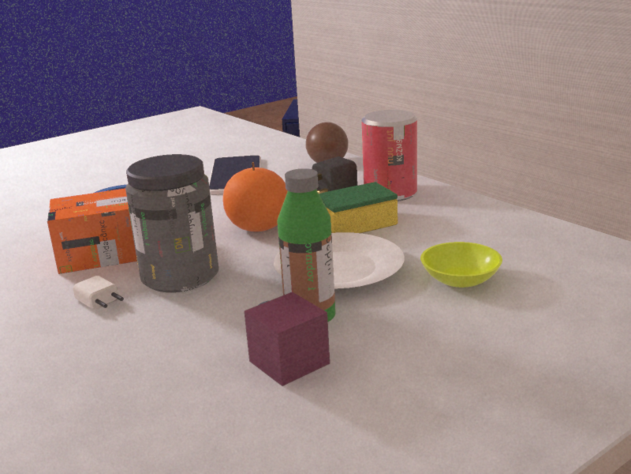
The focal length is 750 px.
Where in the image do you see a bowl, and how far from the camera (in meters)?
(461,263), 0.815 meters

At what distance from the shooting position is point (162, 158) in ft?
2.645

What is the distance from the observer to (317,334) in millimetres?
639

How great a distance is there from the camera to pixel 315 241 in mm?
686

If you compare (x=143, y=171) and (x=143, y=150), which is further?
(x=143, y=150)

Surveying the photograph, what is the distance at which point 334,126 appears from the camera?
114.3 cm

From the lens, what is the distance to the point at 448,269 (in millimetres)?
807

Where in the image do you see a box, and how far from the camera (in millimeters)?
(91, 231), 851 millimeters

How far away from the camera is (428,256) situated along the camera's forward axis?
805 millimetres

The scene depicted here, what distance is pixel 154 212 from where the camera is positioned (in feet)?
2.490

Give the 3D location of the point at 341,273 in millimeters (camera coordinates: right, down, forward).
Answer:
(29, 40, 812)

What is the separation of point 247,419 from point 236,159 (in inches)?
26.18

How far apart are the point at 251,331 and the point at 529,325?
260 mm

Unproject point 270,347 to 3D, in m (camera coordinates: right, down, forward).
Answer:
(-0.037, 0.093, 0.628)

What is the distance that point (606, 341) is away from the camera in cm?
66.8

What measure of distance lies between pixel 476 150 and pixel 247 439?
2.999 feet

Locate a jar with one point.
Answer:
(172,222)

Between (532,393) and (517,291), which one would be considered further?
(517,291)

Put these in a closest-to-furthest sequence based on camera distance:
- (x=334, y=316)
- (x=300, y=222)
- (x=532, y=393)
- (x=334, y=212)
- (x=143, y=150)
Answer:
(x=532, y=393) → (x=300, y=222) → (x=334, y=316) → (x=334, y=212) → (x=143, y=150)

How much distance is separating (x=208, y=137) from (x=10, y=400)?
79.3 centimetres

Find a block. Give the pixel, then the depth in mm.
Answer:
(287, 337), 619 mm
